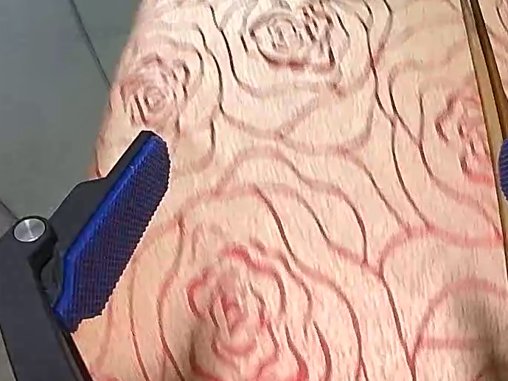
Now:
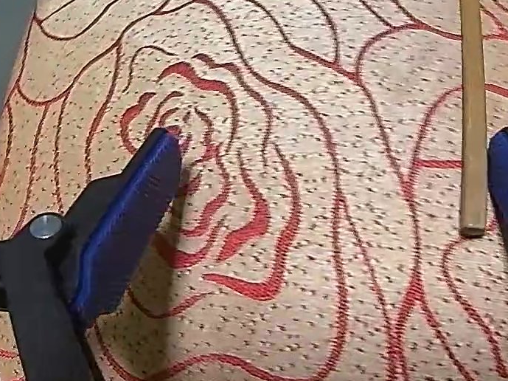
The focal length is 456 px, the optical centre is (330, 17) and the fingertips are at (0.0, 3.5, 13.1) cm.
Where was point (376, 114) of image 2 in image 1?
[392, 304]
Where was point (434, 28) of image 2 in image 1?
[443, 232]
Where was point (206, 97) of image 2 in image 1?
[259, 279]
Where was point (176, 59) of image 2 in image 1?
[233, 242]
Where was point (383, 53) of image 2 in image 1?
[401, 252]
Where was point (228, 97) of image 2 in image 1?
[277, 280]
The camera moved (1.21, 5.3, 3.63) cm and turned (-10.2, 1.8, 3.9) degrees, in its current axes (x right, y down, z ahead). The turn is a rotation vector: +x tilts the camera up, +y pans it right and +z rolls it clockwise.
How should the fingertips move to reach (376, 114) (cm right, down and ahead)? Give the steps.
Match in image 1: (392, 304)
Lens distortion: too large to triangulate
Estimated depth ≈ 13.5 cm
Right of the camera = (x - centre x) · depth / focal length = (376 - 330) · 13.5 / 456 = 1.4 cm
Down from the camera = (y - centre y) · depth / focal length = (114 - 17) · 13.5 / 456 = 2.9 cm
Offset = (right, down, depth) - fingertips = (1.4, 2.9, 13.5) - (0.0, 3.5, 13.1) = (1.4, -0.6, 0.4) cm
Between the fingers? maybe
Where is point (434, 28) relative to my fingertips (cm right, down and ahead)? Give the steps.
Match in image 1: (443, 232)
Lens distortion: too large to triangulate
Estimated depth ≈ 15.6 cm
Right of the camera = (x - centre x) · depth / focal length = (434 - 330) · 15.6 / 456 = 3.6 cm
Down from the camera = (y - centre y) · depth / focal length = (28 - 17) · 15.6 / 456 = 0.4 cm
Offset = (right, down, depth) - fingertips = (3.6, 0.4, 15.6) - (0.0, 3.5, 13.1) = (3.6, -3.1, 2.5) cm
Between the fingers? no
